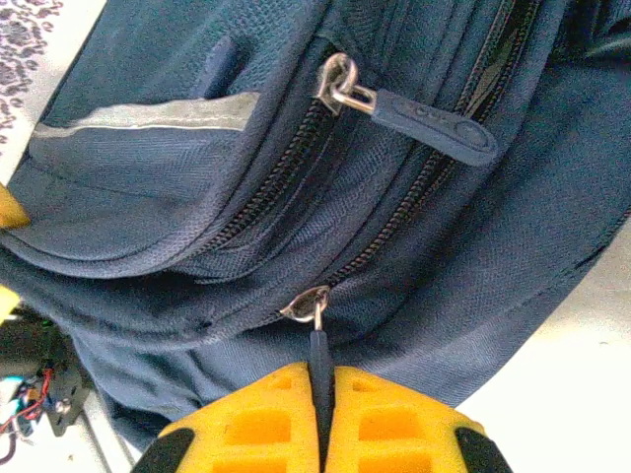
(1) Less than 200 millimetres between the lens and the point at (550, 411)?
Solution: Yes
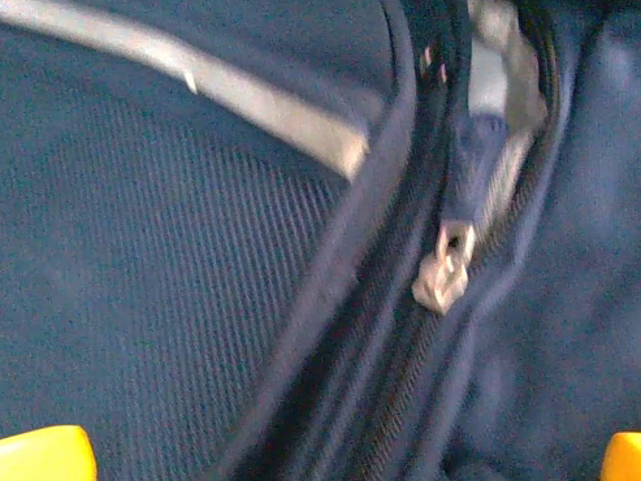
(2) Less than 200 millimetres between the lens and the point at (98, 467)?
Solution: Yes
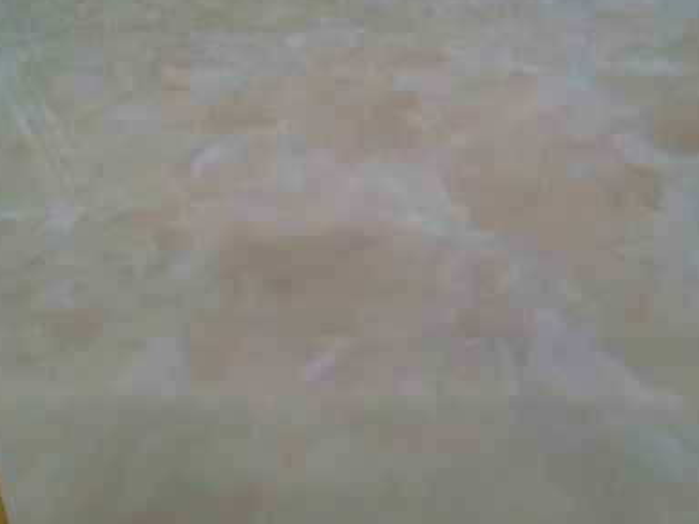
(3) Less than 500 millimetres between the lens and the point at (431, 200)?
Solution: Yes
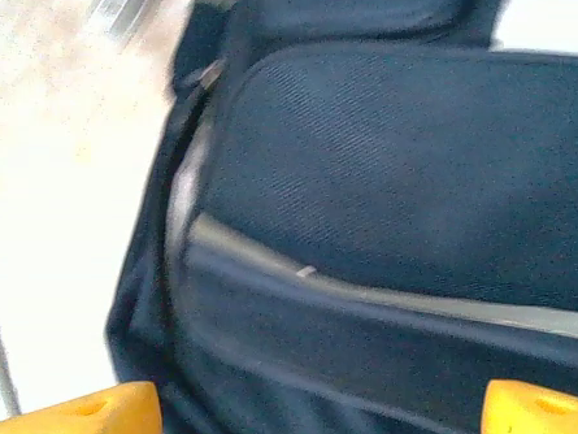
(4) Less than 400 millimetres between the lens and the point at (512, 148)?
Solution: Yes
